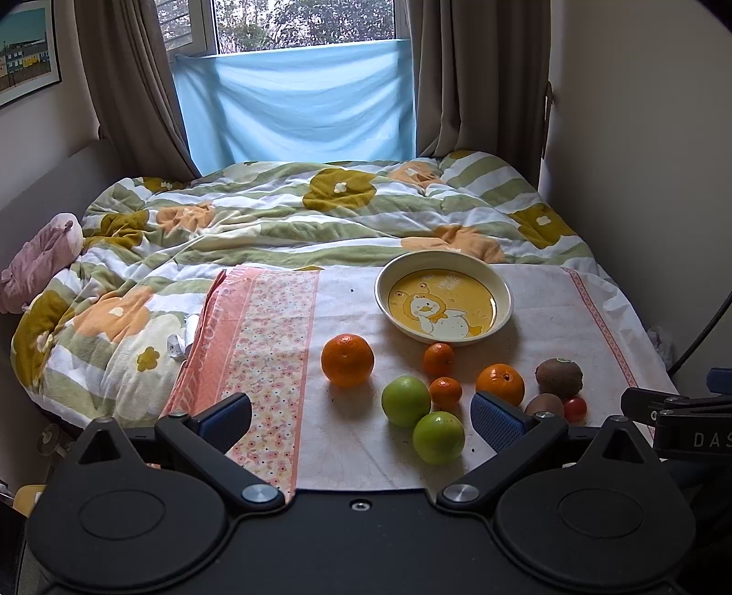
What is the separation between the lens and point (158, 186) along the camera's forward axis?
51.09 inches

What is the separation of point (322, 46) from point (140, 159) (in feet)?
3.395

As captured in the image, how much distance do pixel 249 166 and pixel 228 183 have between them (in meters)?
0.119

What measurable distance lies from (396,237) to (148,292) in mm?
754

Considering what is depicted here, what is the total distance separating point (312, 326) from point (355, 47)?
143.6 centimetres

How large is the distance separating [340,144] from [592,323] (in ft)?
4.785

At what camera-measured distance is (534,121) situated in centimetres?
121.8

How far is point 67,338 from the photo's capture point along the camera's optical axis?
643 millimetres

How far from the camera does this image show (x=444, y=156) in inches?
53.38

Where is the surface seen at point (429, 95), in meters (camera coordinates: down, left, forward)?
(-0.918, -0.287, 1.176)

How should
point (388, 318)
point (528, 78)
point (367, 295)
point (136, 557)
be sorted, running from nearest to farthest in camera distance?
point (136, 557), point (388, 318), point (367, 295), point (528, 78)

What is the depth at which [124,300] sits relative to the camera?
0.827 meters

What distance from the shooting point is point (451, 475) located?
0.319 metres

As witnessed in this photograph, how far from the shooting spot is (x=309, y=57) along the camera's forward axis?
4.023 ft

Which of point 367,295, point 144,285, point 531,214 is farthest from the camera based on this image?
point 531,214

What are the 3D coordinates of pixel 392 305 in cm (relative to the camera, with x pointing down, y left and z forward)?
(-1.8, -4.6, 49.5)

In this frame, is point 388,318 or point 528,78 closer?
point 388,318

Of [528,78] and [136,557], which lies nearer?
[136,557]

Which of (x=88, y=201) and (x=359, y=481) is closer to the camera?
(x=359, y=481)

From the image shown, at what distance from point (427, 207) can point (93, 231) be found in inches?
48.68

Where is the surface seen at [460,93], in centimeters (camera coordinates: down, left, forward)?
(-88.4, -39.4, 109.3)

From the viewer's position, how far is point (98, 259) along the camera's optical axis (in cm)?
85.9

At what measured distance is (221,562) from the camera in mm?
42
